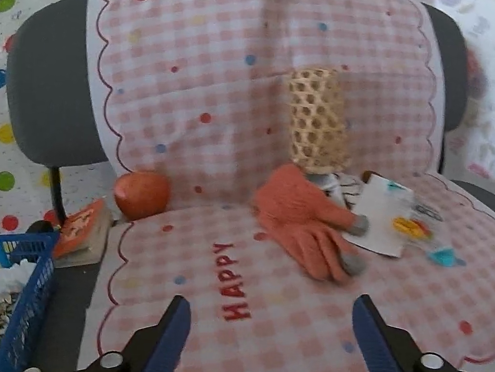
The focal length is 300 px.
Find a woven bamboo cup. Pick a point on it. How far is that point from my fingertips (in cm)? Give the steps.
Where the fingertips would meet: at (268, 303), depth ≈ 13.1 cm
Woven bamboo cup: at (317, 120), depth ≈ 34.9 cm
Forward = object depth - fingertip depth = 34.9 - 13.1 = 21.8 cm
Right of the fingertips ≈ 6.0 cm
Down from the fingertips ≈ -16.6 cm
Total distance = sqrt(forward^2 + right^2 + down^2) = sqrt(21.8^2 + 6.0^2 + (-16.6)^2) = 28.0 cm
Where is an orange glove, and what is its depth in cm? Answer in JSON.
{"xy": [306, 226], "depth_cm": 31.5}
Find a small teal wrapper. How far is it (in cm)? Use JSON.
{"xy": [442, 257], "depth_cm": 30.5}
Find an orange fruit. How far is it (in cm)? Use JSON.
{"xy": [142, 194], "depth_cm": 37.3}
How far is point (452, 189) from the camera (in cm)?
46.1
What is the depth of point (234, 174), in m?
0.426
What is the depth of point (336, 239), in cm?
29.5
